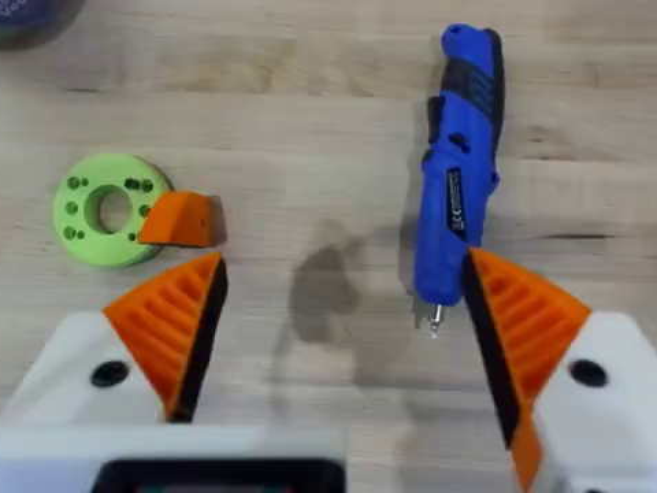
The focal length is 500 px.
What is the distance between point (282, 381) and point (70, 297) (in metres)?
0.182

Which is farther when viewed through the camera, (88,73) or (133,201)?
(88,73)

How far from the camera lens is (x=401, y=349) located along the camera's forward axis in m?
0.383

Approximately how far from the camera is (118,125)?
404 millimetres

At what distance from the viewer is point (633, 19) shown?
38.0cm

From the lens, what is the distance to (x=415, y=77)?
390 mm

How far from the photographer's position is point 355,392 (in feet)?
1.261

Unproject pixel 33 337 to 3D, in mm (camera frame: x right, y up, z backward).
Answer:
(-235, -73, -403)

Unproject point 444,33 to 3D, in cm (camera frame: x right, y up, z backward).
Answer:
(8.5, 15.6, -36.4)

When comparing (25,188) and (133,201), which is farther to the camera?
(25,188)

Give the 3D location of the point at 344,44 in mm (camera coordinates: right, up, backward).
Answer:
(13, 160, -395)

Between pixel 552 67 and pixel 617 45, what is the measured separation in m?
0.053

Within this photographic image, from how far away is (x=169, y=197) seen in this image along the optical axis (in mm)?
344

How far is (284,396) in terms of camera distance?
1.273ft

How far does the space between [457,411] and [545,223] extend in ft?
0.517

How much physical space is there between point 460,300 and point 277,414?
16.6cm

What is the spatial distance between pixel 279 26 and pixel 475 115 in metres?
0.173

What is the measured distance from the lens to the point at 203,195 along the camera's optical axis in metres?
0.386

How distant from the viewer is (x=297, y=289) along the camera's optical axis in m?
0.390

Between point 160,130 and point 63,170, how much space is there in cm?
8.5
